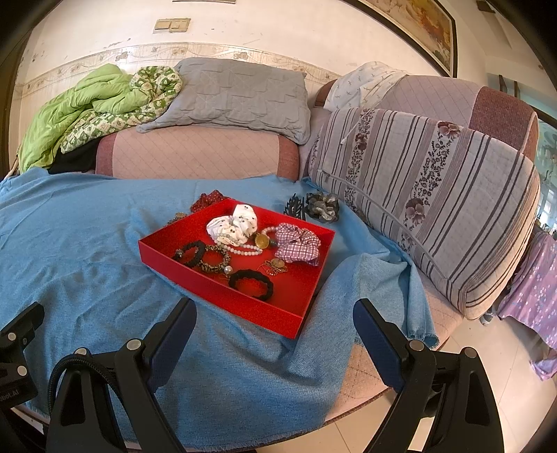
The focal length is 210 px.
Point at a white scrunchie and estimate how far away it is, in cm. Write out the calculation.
Location: (230, 230)
Endpoints: (213, 240), (256, 215)
Apparent span = sqrt((256 - 213)**2 + (240 - 215)**2) = 50 px
True span ~ 8.6 cm
Depth = focal length * true span / apparent span = 210 * 8.6 / 50 = 36.1 cm
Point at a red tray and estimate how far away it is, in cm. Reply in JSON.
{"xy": [283, 313], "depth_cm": 19.5}
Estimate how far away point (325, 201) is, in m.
0.539
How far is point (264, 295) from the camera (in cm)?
25.1
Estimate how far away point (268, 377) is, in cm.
15.7
